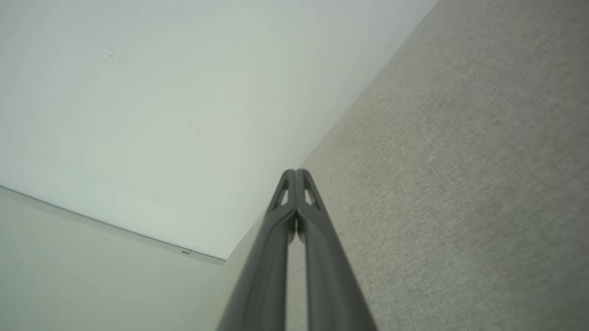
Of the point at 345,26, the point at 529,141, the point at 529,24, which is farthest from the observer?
the point at 345,26

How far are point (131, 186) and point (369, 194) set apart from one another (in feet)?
2.850

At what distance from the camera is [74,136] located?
0.656 metres

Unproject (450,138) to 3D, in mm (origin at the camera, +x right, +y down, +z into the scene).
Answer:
(135, -22, 192)

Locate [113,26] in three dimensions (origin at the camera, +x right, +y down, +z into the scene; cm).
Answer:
(-43.4, -33.3, 52.5)

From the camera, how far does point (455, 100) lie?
20.4cm

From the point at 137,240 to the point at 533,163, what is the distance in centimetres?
128.6

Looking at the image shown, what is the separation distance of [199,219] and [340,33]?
81.2 cm

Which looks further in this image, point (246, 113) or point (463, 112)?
point (246, 113)

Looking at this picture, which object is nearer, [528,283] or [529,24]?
[528,283]

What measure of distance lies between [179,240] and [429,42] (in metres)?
1.095

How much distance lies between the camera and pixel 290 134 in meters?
0.671

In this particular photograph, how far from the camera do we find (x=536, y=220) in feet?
0.397

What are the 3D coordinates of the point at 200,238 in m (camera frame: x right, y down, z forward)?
(-0.402, 0.328, 0.981)

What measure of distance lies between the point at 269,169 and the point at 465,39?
23.54 inches

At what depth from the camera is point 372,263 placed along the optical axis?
202 millimetres

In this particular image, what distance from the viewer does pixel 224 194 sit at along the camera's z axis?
0.817 m

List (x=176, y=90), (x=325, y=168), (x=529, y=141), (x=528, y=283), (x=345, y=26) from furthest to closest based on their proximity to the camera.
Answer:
(x=176, y=90)
(x=345, y=26)
(x=325, y=168)
(x=529, y=141)
(x=528, y=283)

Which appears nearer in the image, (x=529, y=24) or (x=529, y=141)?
(x=529, y=141)

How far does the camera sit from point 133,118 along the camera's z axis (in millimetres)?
655

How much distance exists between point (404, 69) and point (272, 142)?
446mm

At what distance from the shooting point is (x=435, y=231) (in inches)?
6.56

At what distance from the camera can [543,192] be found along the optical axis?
0.123 meters
